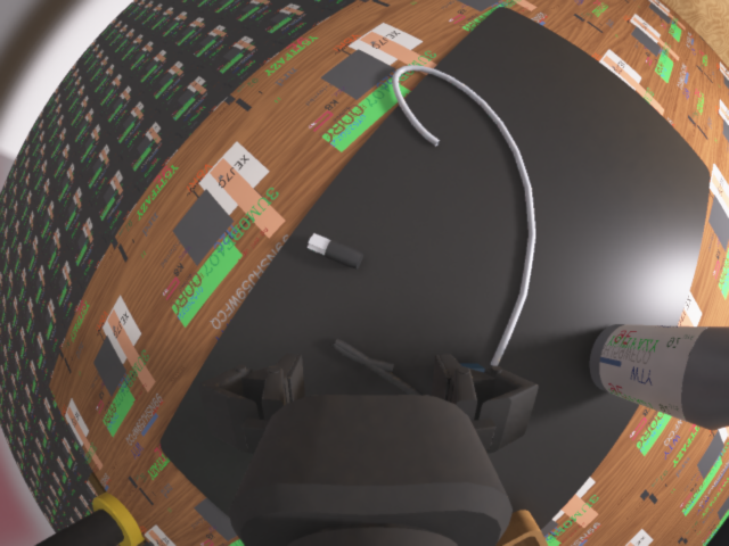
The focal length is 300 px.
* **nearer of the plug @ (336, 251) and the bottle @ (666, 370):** The bottle
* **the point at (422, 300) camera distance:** 22 cm
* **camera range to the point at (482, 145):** 22 cm
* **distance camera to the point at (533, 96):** 22 cm
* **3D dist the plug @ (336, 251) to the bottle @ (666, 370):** 23 cm
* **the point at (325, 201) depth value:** 23 cm
